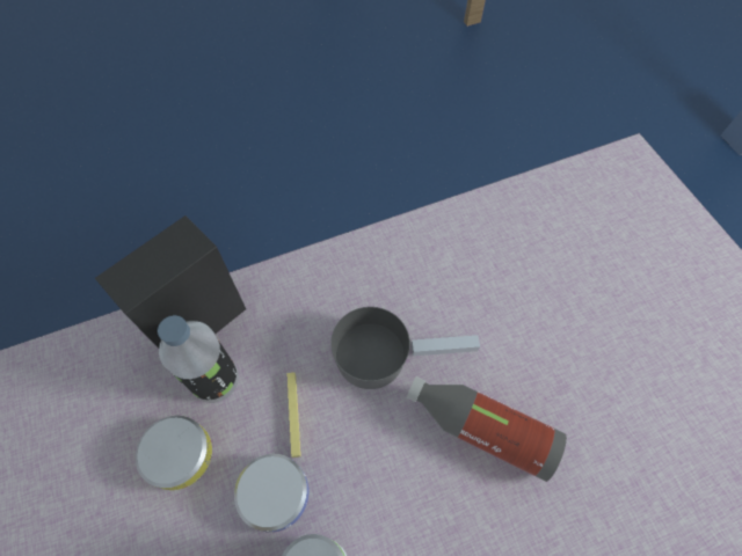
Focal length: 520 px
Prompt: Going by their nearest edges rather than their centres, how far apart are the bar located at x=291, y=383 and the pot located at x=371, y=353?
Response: 6cm

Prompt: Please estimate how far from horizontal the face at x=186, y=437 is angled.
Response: 0°

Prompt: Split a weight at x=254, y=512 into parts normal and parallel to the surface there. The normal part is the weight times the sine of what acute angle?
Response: 90°

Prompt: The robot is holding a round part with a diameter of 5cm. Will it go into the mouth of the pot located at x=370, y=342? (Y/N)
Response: Y

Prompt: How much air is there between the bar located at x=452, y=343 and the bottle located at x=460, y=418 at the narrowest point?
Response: 4cm

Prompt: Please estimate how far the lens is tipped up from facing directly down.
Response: 28°

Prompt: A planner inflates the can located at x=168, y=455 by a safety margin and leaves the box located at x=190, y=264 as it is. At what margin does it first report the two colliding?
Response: 8cm

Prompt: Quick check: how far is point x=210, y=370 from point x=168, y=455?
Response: 12cm

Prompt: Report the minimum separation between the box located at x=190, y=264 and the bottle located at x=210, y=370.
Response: 2cm

